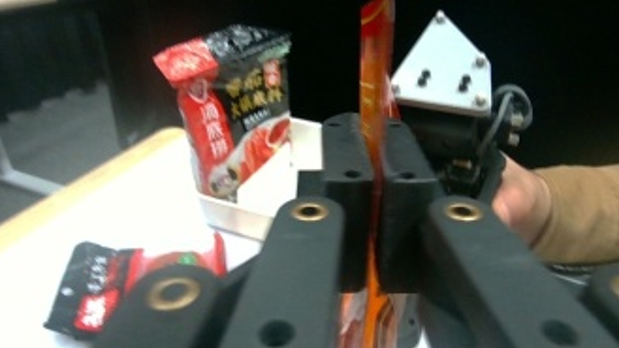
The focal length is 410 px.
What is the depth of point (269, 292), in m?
0.057
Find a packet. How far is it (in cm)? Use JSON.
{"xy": [224, 68], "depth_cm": 40.7}
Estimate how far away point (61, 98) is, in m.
2.292
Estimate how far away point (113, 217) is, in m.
0.487
